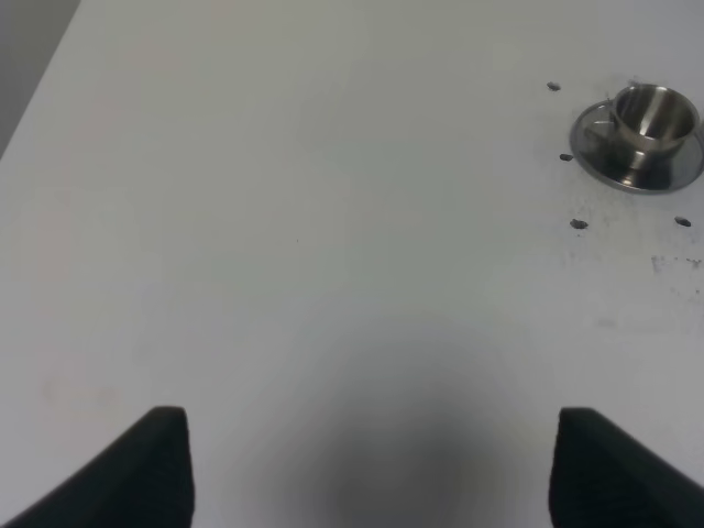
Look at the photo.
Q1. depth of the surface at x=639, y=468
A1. 97 millimetres

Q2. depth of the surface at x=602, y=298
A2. 429 millimetres

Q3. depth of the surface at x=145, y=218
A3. 459 millimetres

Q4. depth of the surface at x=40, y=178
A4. 479 millimetres

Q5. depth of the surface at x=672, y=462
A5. 369 millimetres

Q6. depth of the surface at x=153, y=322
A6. 414 millimetres

